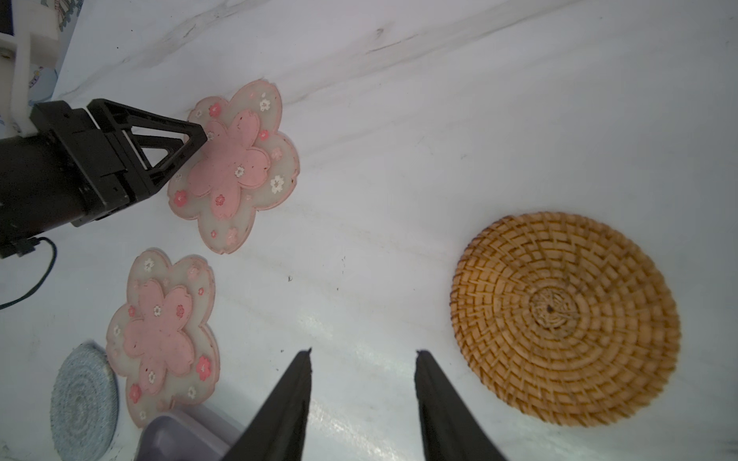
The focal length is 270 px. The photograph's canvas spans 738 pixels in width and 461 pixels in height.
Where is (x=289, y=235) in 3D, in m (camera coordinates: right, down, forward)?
(-0.066, 0.003, 0.217)

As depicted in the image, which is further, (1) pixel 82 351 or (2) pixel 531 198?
(1) pixel 82 351

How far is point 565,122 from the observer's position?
16.2 centimetres

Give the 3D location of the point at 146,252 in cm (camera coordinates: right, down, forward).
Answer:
(-23.2, 2.1, 27.1)

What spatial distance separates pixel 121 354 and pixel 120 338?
0.048 ft

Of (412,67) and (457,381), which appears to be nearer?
(457,381)

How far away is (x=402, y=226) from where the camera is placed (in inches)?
7.37

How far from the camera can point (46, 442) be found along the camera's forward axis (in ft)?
0.96

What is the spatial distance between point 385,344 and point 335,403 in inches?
2.18

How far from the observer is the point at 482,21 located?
0.18m

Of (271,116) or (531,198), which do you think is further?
(271,116)

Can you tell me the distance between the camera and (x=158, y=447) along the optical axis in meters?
0.23

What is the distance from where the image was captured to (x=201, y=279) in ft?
0.80

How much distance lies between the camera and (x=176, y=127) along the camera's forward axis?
0.21 metres

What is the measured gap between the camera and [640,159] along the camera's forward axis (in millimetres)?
149

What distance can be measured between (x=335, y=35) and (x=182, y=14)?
0.22 metres

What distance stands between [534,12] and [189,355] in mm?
368
